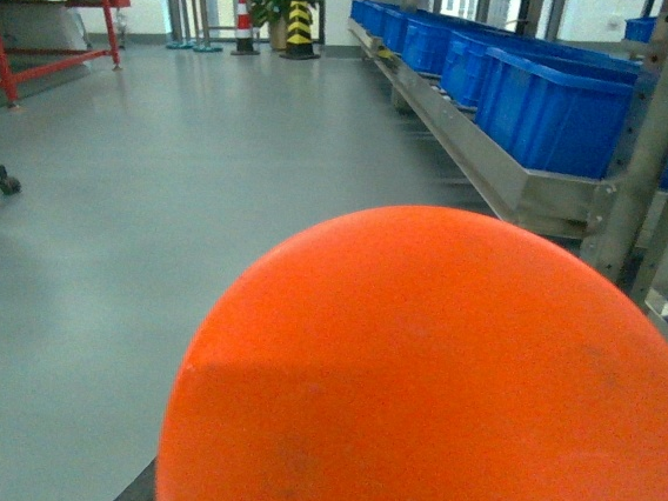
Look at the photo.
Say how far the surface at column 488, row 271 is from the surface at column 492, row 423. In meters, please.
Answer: 0.027 meters
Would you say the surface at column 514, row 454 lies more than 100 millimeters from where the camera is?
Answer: nope
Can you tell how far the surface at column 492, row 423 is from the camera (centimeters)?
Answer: 6.9 centimeters
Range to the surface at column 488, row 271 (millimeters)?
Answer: 84 millimeters
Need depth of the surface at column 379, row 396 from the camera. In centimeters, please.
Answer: 7.2 centimeters
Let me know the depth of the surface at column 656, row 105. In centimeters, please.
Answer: 66.8 centimeters
